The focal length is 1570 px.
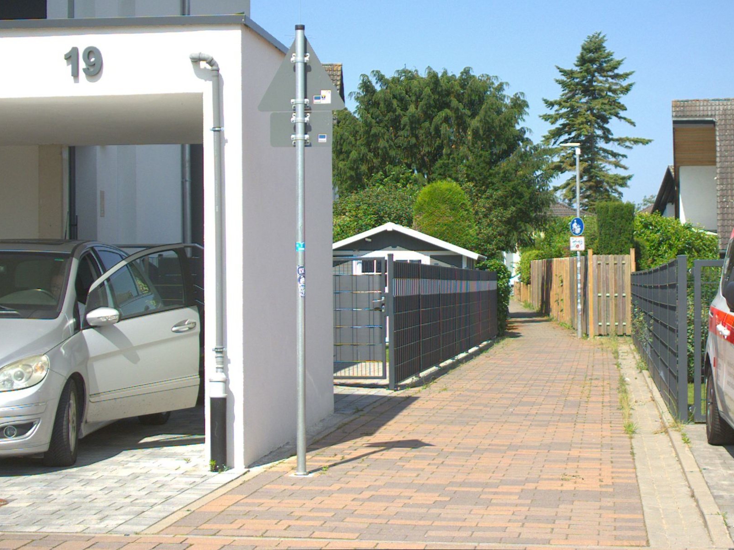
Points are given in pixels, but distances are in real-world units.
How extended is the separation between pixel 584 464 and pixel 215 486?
289cm

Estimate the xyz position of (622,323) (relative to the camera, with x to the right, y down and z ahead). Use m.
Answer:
(5.75, 1.09, 35.33)

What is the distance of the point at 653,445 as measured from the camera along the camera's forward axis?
503 inches

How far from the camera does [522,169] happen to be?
42116 millimetres

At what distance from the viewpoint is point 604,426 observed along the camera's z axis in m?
14.5

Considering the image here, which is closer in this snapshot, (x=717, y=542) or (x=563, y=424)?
(x=717, y=542)

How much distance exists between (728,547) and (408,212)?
31.0 metres

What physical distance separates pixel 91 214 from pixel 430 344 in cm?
531

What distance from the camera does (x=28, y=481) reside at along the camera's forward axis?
10.2 m

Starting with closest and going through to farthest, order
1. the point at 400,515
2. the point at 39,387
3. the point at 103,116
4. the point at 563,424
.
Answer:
1. the point at 400,515
2. the point at 39,387
3. the point at 103,116
4. the point at 563,424

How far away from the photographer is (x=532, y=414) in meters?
15.6

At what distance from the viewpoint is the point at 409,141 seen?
4621 centimetres

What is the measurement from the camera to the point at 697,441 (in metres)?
12.3

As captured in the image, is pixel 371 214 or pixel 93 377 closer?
pixel 93 377

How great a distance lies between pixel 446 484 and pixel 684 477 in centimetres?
171

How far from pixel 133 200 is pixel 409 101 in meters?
28.5

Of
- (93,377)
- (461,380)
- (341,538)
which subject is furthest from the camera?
(461,380)

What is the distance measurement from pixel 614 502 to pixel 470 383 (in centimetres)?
1024

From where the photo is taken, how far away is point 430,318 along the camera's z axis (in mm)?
20229

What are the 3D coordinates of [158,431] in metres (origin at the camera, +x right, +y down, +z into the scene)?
(-1.74, 1.30, 13.14)

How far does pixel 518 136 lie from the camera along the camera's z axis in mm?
46593

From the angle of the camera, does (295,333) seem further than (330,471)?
Yes

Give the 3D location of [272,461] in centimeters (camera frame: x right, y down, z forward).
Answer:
(-68, 132, 1123)
